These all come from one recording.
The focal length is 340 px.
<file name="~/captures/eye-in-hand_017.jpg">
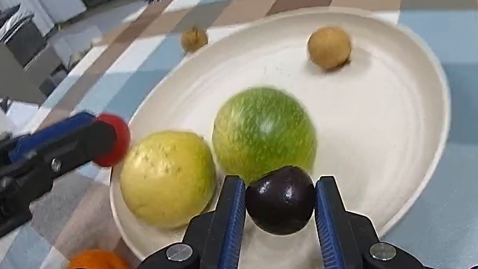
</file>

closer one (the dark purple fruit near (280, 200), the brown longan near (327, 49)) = dark purple fruit
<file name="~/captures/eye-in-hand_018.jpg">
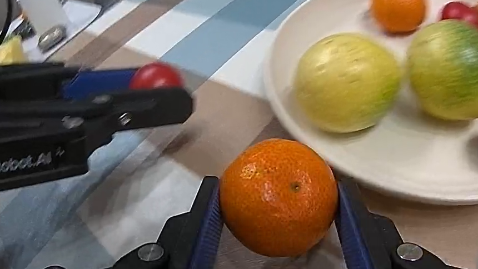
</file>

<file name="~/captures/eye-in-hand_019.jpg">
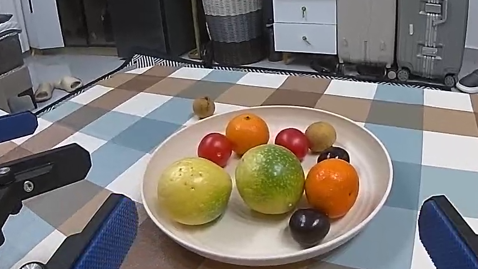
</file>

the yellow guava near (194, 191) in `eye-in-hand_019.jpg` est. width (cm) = 5.1
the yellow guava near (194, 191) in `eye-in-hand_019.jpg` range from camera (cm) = 21.1
